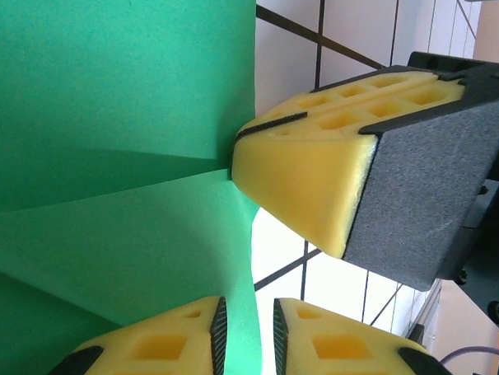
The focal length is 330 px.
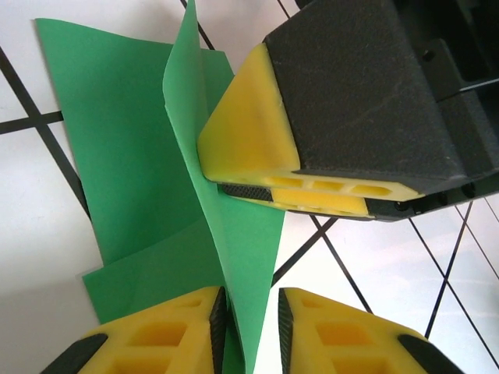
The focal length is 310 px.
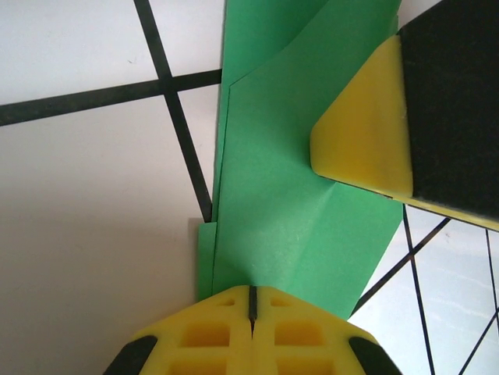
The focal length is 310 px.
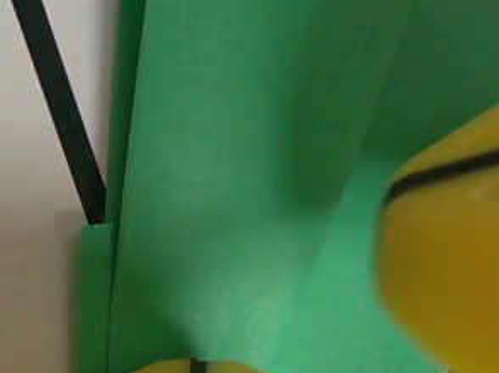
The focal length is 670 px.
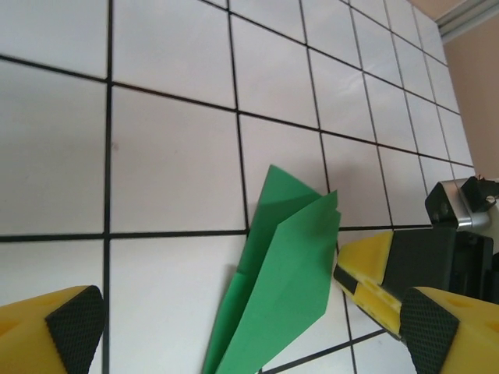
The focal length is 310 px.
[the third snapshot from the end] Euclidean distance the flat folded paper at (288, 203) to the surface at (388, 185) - 0.04 m.
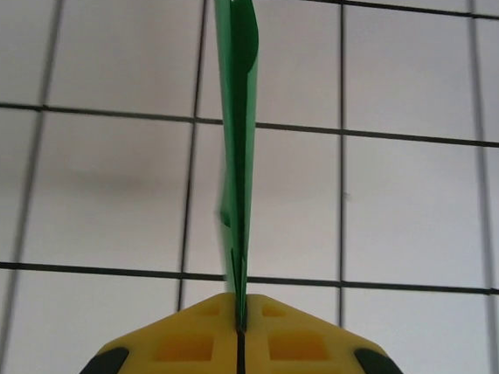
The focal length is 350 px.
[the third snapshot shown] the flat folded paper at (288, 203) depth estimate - 0.10 m.
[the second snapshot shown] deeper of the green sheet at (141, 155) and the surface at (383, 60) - The green sheet at (141, 155).
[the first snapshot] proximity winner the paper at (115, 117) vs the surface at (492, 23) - The paper at (115, 117).
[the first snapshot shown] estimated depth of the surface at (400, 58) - 0.23 m.
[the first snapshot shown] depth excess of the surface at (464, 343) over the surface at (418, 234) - 0.54 m.
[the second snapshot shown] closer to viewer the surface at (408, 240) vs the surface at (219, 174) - The surface at (219, 174).
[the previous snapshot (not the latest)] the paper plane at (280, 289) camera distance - 0.24 m.
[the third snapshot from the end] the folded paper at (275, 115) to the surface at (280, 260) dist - 0.02 m.
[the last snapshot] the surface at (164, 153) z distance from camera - 0.22 m.
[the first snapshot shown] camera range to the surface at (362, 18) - 0.17 m.
